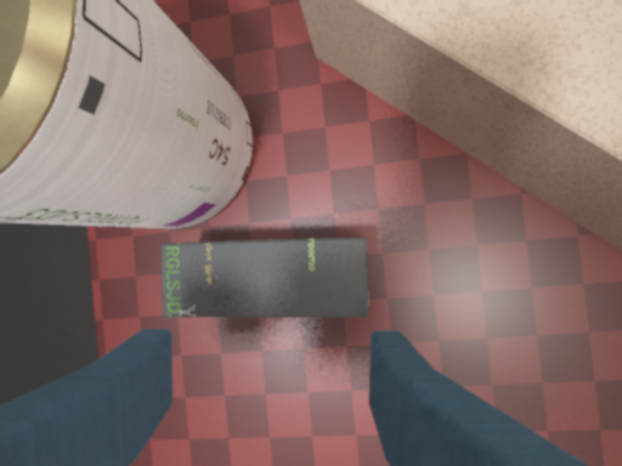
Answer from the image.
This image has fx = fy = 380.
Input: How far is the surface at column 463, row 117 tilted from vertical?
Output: approximately 0 deg
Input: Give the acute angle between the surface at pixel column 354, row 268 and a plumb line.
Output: approximately 90 deg
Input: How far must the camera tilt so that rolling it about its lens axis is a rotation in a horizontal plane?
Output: approximately 9 deg
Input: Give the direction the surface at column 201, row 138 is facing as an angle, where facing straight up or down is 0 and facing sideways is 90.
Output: approximately 90 deg
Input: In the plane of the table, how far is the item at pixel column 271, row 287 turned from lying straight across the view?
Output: approximately 2 deg
